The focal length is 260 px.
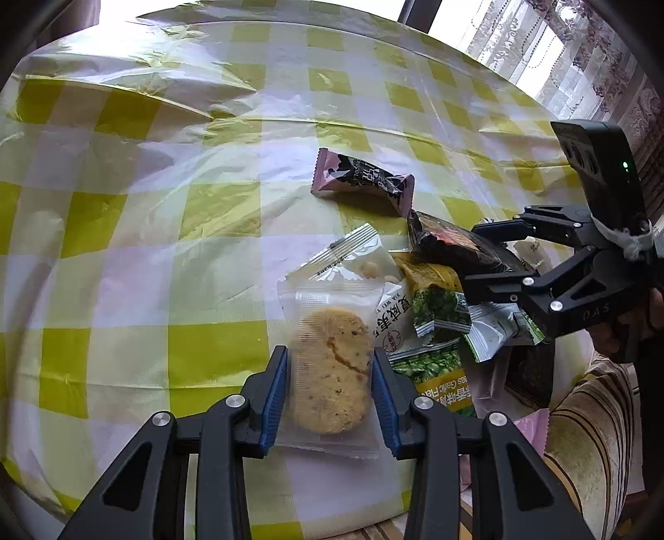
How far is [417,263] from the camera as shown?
0.485ft

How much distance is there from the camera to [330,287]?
0.13 m

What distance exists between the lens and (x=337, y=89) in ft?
0.83

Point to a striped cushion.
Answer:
[589,436]

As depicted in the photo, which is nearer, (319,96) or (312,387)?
(312,387)

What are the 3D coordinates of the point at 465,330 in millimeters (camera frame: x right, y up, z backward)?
(81, -26, -135)

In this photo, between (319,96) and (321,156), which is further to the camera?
(319,96)

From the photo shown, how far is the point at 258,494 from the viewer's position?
90mm

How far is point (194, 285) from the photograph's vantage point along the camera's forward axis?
133 millimetres

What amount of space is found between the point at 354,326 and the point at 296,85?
298mm

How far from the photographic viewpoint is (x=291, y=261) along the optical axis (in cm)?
15.4

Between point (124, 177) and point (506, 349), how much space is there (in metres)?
0.32

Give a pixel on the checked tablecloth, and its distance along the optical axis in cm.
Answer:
(166, 208), 15.1 cm

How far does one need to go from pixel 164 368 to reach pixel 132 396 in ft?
0.09

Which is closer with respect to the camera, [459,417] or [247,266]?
[459,417]

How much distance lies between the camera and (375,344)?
12.6cm

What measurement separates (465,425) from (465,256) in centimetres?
11.3

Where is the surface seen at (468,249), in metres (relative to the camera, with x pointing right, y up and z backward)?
(0.092, 0.024, -0.148)

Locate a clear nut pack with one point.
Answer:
[357,258]

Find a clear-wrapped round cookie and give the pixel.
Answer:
(332,374)

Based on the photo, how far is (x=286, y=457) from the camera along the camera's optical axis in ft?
0.34
